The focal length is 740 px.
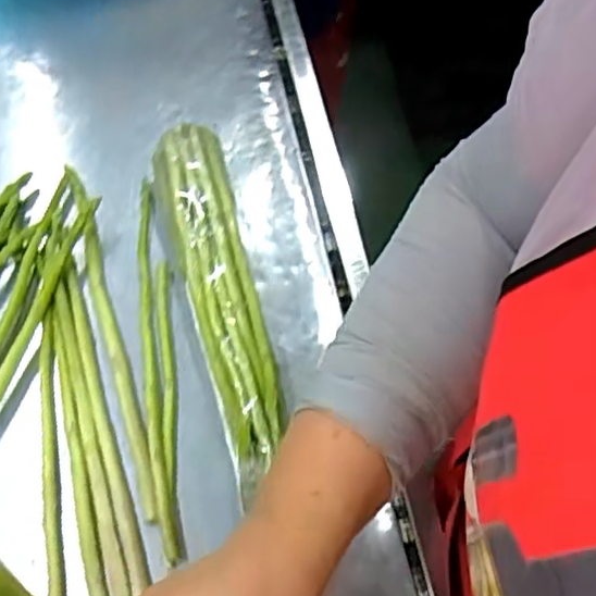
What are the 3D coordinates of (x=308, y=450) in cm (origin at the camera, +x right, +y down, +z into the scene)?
(0.5, 7.1, 34.4)

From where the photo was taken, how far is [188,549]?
515 millimetres

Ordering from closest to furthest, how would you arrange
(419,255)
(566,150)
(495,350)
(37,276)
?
(495,350)
(566,150)
(419,255)
(37,276)

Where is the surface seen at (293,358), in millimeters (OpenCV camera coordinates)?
(-4, 47, 580)

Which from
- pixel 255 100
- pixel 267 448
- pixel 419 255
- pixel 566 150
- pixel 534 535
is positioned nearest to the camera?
pixel 534 535

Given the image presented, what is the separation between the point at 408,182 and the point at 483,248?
136.8 centimetres

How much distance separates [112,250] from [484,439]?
0.447m

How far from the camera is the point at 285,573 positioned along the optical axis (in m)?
0.321

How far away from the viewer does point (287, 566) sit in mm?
322

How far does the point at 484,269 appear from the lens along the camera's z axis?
36.3 centimetres

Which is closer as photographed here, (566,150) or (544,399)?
(544,399)

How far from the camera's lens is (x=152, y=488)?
1.724ft

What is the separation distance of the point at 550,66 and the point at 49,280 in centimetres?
40.4

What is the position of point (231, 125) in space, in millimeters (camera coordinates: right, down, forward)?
(-62, -160, 688)

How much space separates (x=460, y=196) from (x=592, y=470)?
0.566ft

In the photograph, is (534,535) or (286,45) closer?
(534,535)

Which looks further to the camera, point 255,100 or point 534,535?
point 255,100

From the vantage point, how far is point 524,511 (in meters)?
0.258

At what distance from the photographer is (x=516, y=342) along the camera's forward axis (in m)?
0.280

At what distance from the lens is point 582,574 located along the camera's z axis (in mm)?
233

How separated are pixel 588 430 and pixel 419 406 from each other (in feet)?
0.406

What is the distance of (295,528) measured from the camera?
327mm

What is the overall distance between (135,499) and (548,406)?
0.350 m
